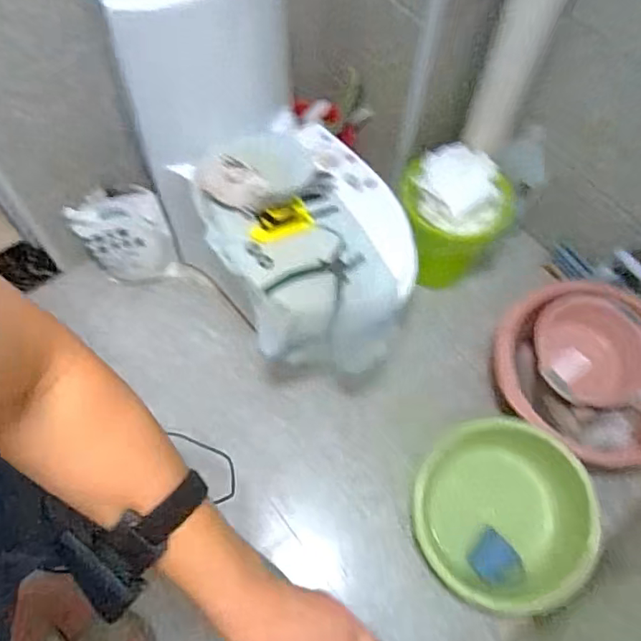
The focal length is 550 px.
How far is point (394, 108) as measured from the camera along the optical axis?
55.94 inches

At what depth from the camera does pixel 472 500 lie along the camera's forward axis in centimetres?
115.5

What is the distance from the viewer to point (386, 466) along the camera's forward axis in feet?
3.95

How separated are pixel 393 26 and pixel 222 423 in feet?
3.22

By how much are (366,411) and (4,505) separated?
0.86 metres

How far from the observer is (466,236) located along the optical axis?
123.9 cm

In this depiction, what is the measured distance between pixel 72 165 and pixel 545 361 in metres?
1.19

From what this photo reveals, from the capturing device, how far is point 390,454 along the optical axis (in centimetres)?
121.3

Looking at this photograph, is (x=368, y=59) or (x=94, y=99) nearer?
(x=94, y=99)

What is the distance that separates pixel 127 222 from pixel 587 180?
107.0cm

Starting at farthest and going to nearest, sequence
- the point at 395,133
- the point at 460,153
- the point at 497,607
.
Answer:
the point at 395,133, the point at 460,153, the point at 497,607

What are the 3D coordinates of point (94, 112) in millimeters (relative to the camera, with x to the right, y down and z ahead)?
(-461, -424, 1146)

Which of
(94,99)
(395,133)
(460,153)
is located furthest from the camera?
(395,133)

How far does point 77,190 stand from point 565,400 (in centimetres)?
125.7

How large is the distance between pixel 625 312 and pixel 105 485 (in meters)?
1.29

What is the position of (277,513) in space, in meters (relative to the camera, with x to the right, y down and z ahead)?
(-0.091, 0.417, 1.192)

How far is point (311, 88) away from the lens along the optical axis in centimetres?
142.8

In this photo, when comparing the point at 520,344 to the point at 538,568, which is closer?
the point at 538,568

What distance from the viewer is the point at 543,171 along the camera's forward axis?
1.34 meters

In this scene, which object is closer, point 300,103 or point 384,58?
point 384,58

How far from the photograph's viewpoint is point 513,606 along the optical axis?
1.02 metres

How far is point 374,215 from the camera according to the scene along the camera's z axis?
108.2 centimetres

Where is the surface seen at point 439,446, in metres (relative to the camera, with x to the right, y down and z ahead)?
(0.260, 0.273, 1.196)
